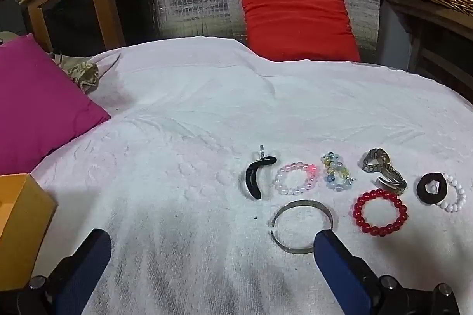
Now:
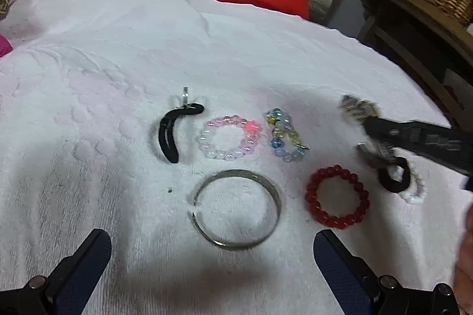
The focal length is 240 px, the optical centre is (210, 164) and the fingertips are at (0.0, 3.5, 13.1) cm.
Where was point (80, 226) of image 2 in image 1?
[192, 241]
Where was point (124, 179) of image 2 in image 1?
[223, 211]
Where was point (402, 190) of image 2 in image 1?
[440, 201]
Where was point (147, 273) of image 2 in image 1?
[239, 270]
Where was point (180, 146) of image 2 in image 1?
[261, 188]
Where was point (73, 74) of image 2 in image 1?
[175, 139]
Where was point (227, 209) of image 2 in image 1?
[296, 227]
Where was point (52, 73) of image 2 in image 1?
[156, 139]
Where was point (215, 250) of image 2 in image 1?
[287, 255]
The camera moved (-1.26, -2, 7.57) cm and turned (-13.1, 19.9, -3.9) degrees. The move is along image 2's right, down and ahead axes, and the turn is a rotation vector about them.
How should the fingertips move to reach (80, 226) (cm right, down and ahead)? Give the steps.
In image 1: (192, 241)
Lens distortion: too large to triangulate
Depth by eye ≈ 13.5 cm
Right of the camera ≈ -8.4 cm
Down from the camera ≈ 4.1 cm
Offset = (right, down, depth) - fingertips = (-8.4, 4.1, 13.5) - (0.0, 3.5, 13.1) = (-8.4, 0.6, 0.4) cm
Between the fingers? no
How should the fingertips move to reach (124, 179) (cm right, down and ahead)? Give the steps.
In image 1: (223, 211)
Lens distortion: small
Without the rotation = (223, 211) rotated by (13.1, -19.9, 3.9) degrees = (136, 154)
Disparity in y = 154 - 179 = -25 px
Pixels from centre = 154 - 164 = -10 px
Depth = (focal length · move down - pixels from centre · move ahead) / disparity = (240 · (-2) - (-10) · 7.57) / (-25) = (-480 - (-75.7)) / (-25) = -404.3 / (-25) = 16.2 cm
Right of the camera ≈ -6.1 cm
Down from the camera ≈ 1.1 cm
Offset = (right, down, depth) - fingertips = (-6.1, 1.1, 16.2) - (0.0, 3.5, 13.1) = (-6.1, -2.4, 3.1) cm
Between the fingers? no
